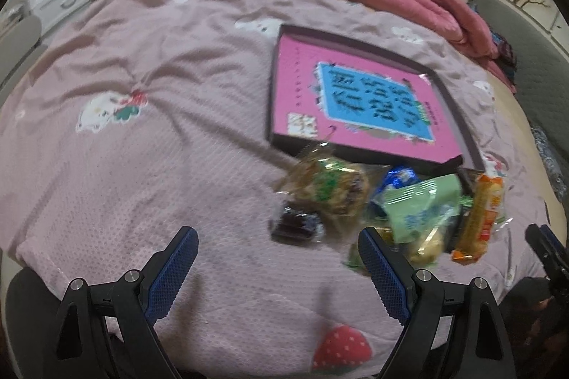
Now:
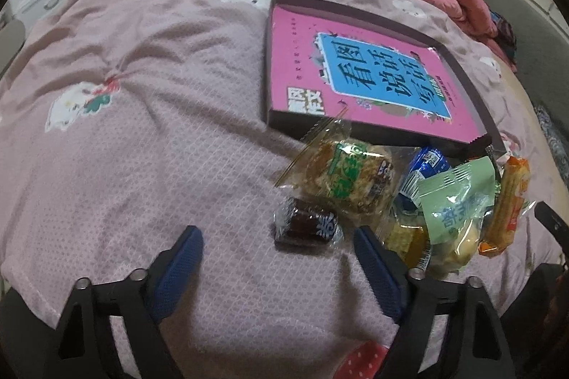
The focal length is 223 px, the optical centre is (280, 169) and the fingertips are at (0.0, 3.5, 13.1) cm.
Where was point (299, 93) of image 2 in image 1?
[297, 118]
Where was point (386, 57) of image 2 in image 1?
[378, 85]
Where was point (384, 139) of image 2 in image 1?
[364, 158]
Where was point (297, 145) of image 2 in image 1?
[292, 161]
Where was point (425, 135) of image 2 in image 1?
[403, 156]
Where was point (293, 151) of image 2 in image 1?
[289, 165]
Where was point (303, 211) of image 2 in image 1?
[293, 210]
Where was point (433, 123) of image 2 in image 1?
[415, 145]
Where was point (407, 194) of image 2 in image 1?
[378, 202]
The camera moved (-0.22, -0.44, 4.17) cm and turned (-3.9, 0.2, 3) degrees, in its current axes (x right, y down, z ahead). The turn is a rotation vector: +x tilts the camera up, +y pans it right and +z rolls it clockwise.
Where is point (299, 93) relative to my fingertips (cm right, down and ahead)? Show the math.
Match in image 1: (297, 118)
Lens distortion: small
Without the rotation = (297, 118) rotated by (3.9, -0.2, -3) degrees = (293, 101)
Disparity in y = 101 - 93 = 8 px, too small to triangulate
Depth: about 18.2 cm
Right of the camera: about 1.6 cm
Down from the camera: about -6.5 cm
Offset = (right, down, depth) - fingertips = (1.6, -6.5, 18.2) - (0.0, 3.5, 13.1) = (1.6, -10.0, 5.1) cm
Would the fingertips close on that exact spot? no
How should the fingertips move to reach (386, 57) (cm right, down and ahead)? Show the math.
Match in image 1: (378, 85)
Lens distortion: too large to triangulate
Depth: about 24.1 cm
Right of the camera: about 14.0 cm
Down from the camera: about -14.7 cm
Offset = (right, down, depth) - fingertips = (14.0, -14.7, 24.1) - (0.0, 3.5, 13.1) = (14.0, -18.2, 11.0) cm
Would the fingertips close on that exact spot? no
